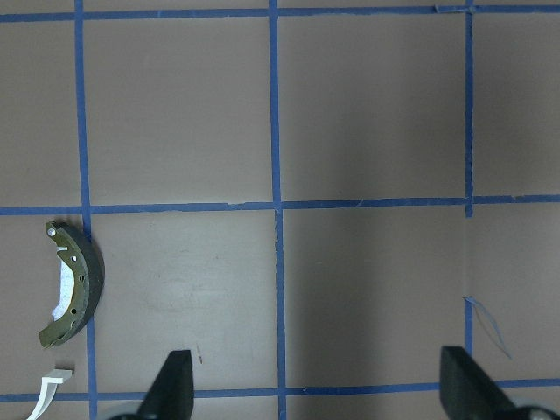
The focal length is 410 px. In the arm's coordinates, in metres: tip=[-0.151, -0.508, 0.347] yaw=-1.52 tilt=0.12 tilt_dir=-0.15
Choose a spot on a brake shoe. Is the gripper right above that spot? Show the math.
Brake shoe: pixel (73, 284)
Where the gripper would land: (288, 259)
Offset right in the picture ~ -0.264 m
Offset up in the picture ~ -0.025 m
Picture right, in the arm's axes = (cos(yaw), sin(yaw)) = (cos(-1.52), sin(-1.52)) = (0.051, -0.999)
Picture up, in the arm's axes = (-sin(yaw), cos(yaw)) = (0.999, 0.051)
Move = offset right * picture right + offset up * picture up = -0.264 * (0.051, -0.999) + (-0.025) * (0.999, 0.051) = (-0.038, 0.262) m
New position = tip + move = (-0.151, -0.508) + (-0.038, 0.262) = (-0.189, -0.246) m
Length of the move = sqrt((-0.038)**2 + 0.262**2) = 0.265 m
Lined up (within 0.02 m)? 0.265 >= 0.02, so no
